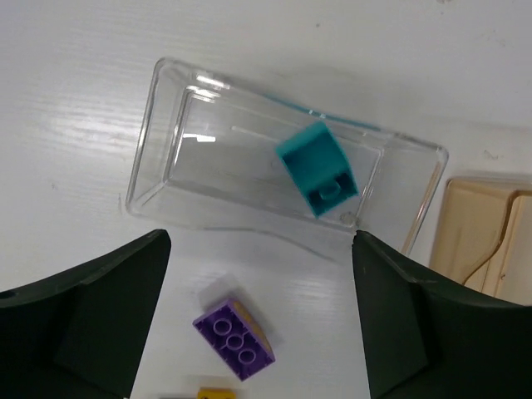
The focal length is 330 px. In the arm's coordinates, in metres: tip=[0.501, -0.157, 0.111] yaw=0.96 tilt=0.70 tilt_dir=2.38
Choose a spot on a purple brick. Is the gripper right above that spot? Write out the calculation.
Purple brick: pixel (228, 326)
Spot straight below the gripper: (242, 202)
Offset right in the image: about -0.012 m
Offset up in the image: about -0.090 m
Image right, in the arm's axes = (cos(yaw), sin(yaw)) = (cos(0.96), sin(0.96)) = (0.574, 0.819)
Image up, in the arm's axes = (-sin(yaw), cos(yaw)) = (-0.819, 0.574)
Move = offset right * image right + offset up * image up = -0.012 * (0.574, 0.819) + (-0.090) * (-0.819, 0.574) = (0.067, -0.061) m
Goal = tip + move = (0.501, -0.157) + (0.067, -0.061) = (0.568, -0.218) m
Length of the move = sqrt(0.067^2 + (-0.061)^2) = 0.091 m
Lined up (within 0.02 m)? 0.091 >= 0.02, so no
